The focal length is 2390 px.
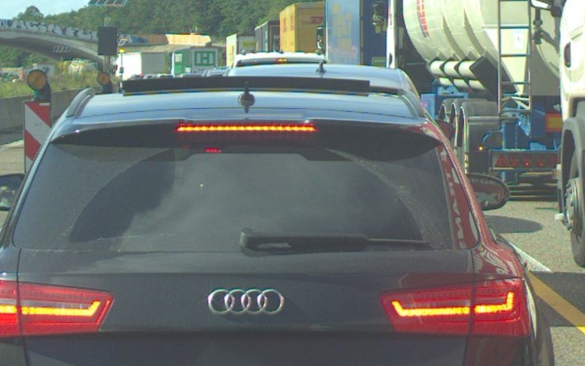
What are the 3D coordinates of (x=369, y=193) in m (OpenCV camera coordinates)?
(0.21, 0.03, 6.45)

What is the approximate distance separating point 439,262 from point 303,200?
404 mm

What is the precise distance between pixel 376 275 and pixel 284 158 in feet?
2.15

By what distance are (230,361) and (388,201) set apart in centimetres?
60

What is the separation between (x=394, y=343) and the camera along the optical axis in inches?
253

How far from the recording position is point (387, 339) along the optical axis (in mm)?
6482

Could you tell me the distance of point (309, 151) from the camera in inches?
262

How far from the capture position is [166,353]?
21.2ft

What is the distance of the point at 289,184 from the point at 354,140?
33cm

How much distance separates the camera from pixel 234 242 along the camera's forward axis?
651cm

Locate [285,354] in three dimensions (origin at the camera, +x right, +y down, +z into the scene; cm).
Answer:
(-2, 46, 642)

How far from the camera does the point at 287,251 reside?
652cm

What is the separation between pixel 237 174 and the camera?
21.5 ft

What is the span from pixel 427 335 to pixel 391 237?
1.05 ft

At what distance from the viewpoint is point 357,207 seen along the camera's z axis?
21.7 feet

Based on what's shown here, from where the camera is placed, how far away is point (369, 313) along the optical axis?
6.41 meters

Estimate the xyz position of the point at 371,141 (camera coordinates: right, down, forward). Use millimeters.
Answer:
(224, -119, 6841)

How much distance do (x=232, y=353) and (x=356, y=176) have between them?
0.58 meters
